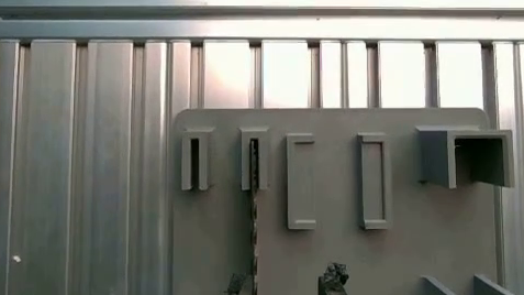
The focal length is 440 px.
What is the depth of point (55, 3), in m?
0.297
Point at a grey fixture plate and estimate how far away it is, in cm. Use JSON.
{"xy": [344, 204], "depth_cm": 28.2}
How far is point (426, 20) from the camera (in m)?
0.300
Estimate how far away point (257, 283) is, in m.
0.279
